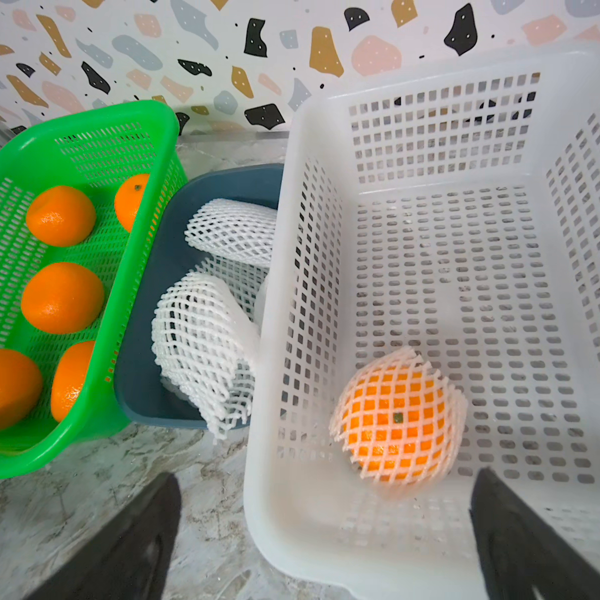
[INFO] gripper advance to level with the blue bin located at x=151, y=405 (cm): 16.2
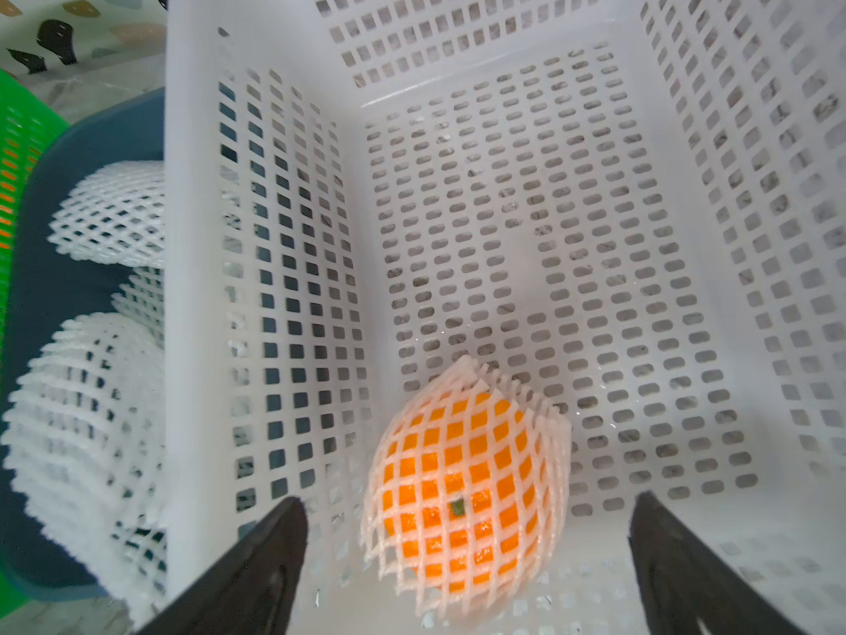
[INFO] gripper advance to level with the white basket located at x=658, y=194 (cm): 15.3
